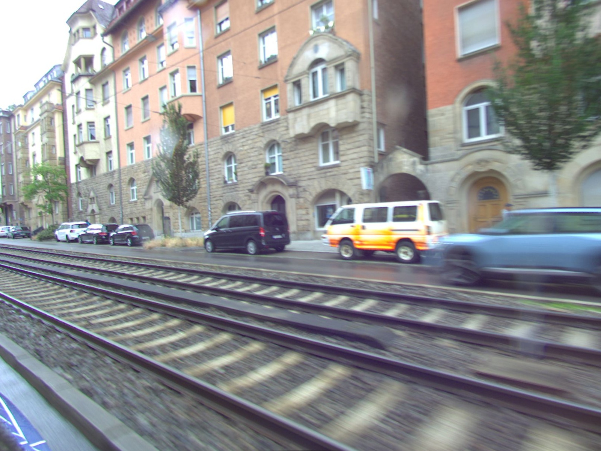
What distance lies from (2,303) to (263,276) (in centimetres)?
563

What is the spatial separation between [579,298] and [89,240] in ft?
100

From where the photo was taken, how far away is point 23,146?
54.0m

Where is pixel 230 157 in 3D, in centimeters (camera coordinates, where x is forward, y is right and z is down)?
(2579, -478, -453)

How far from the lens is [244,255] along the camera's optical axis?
16.8 m

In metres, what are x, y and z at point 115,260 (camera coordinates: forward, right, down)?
(15.99, -7.84, 1.42)

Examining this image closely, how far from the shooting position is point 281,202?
2255 cm

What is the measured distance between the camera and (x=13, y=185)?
60493 mm

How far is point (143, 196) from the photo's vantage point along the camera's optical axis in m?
31.9

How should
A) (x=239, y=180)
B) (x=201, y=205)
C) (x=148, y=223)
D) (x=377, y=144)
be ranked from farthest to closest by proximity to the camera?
(x=148, y=223) → (x=201, y=205) → (x=239, y=180) → (x=377, y=144)

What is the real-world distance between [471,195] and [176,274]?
11.8m

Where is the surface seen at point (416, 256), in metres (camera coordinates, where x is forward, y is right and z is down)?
(11.65, 3.60, 0.92)

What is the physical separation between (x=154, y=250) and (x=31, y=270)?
8277 millimetres

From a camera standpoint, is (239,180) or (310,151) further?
(239,180)

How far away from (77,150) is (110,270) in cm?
3660

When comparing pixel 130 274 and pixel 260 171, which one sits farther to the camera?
pixel 260 171

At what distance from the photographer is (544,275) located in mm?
6819

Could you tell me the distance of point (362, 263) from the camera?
12680mm

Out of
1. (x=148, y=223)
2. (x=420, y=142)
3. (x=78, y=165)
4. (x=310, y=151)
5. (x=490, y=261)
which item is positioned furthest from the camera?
(x=78, y=165)

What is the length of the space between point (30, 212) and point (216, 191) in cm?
4577

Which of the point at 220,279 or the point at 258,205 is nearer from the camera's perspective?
the point at 220,279

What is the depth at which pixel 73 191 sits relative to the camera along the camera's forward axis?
4354cm

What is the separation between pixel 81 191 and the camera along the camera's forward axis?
4173 centimetres
